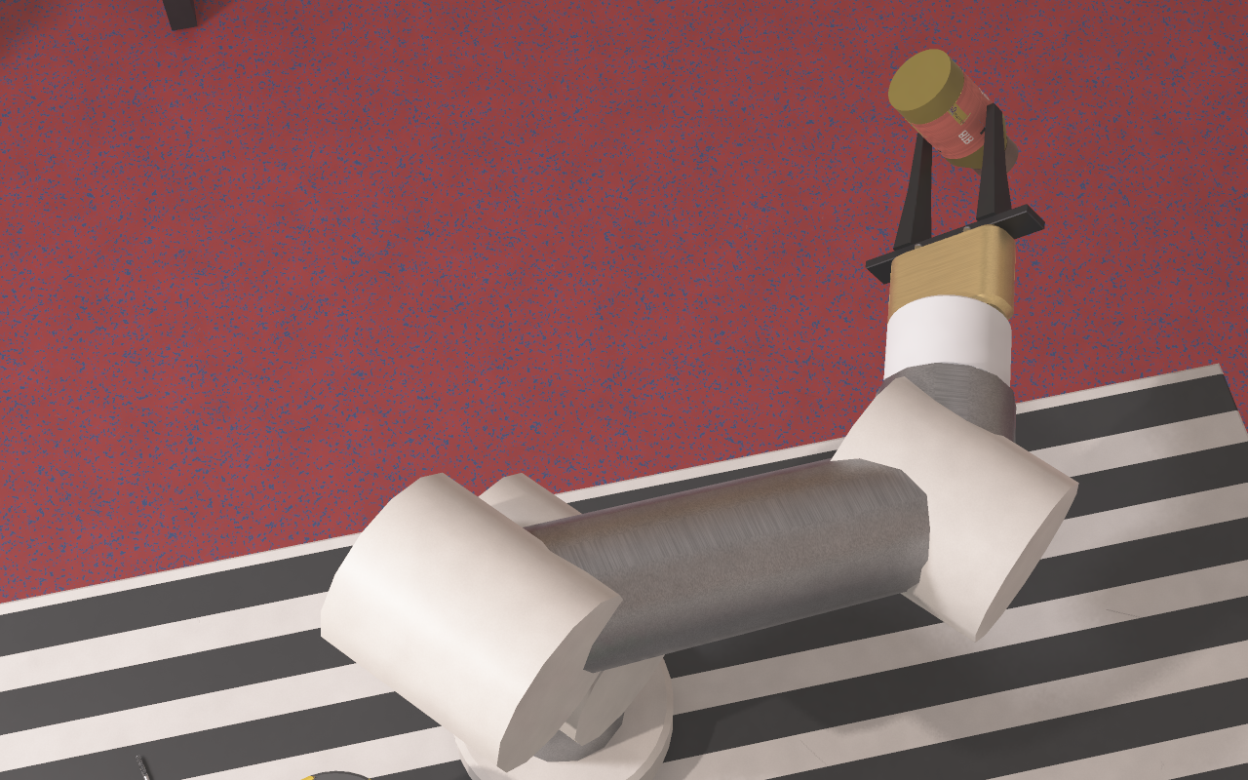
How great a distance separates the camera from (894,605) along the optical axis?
1.331m

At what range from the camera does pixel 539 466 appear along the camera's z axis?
2328mm

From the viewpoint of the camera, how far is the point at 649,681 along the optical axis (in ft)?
4.172

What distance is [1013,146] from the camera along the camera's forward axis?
4.335ft

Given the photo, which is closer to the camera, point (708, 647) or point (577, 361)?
point (708, 647)

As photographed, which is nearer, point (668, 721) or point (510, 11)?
point (668, 721)

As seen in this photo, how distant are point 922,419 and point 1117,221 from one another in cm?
142.5

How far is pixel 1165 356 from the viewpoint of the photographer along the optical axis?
2.387 metres

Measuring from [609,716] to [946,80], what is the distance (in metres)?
0.433

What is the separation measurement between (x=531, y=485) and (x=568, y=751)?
0.183 m

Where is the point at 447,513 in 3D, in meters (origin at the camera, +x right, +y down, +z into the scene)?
(-0.086, 0.060, 1.020)

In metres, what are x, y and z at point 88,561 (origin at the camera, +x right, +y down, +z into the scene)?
(-0.583, 0.186, 2.279)

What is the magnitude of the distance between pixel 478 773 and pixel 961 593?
0.323m

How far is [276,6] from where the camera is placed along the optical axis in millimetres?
2646

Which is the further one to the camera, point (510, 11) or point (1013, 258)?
point (510, 11)

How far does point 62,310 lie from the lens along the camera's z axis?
7.982ft

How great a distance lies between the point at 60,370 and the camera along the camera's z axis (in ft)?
7.854
